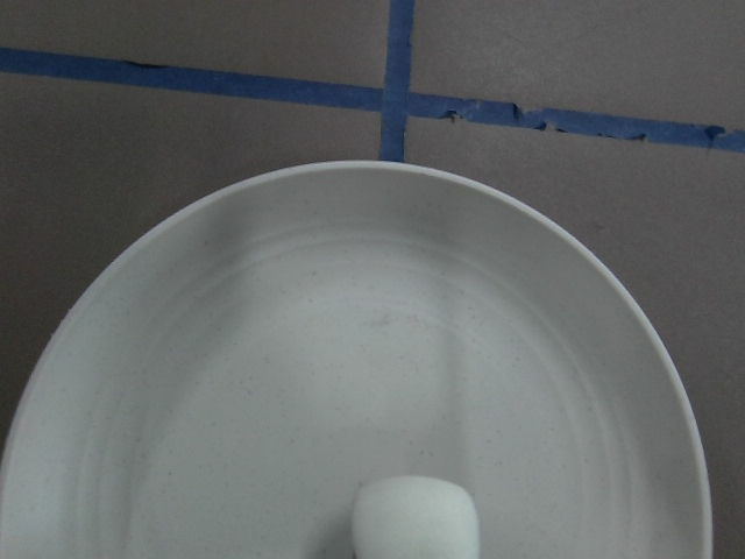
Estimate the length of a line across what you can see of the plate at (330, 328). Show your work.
Real size ≈ 18.8 cm
Opposite edges: (40, 360), (669, 360)
Size in the image = 669 - 40 = 629 px
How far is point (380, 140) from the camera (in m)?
0.206
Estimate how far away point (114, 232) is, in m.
0.190
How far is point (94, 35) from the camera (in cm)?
20.6
